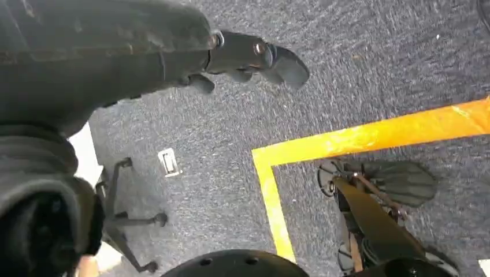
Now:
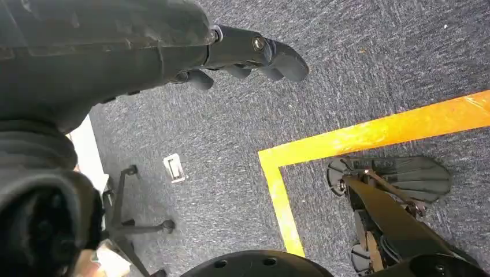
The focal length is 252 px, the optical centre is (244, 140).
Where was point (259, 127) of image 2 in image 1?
[253, 126]
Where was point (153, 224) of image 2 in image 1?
[146, 217]
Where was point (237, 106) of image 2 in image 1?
[233, 104]
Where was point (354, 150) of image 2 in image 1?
[345, 153]
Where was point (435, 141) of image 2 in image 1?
[422, 147]
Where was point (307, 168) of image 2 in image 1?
[298, 168]
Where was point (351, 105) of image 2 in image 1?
[344, 108]
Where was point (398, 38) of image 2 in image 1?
[393, 45]
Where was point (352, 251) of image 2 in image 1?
[339, 251]
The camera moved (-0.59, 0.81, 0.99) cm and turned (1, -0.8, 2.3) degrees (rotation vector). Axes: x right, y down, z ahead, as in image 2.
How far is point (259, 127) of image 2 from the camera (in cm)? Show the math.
Match in image 1: (253, 126)
Lens distortion: small
With the camera's turn undone = (253, 126) rotated by (-1, 0.8, -2.3) degrees = (256, 130)
Shift in x = 256 - 259 = -3 px, too small to triangulate
Depth by eye ≈ 74.1 cm
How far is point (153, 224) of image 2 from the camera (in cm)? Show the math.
Match in image 1: (146, 217)
Lens distortion: small
With the camera's turn undone = (146, 217) rotated by (-1, 0.8, -2.3) degrees = (153, 225)
Shift in y = 225 - 224 = 1 px, too small to triangulate
Depth by eye ≈ 119.3 cm
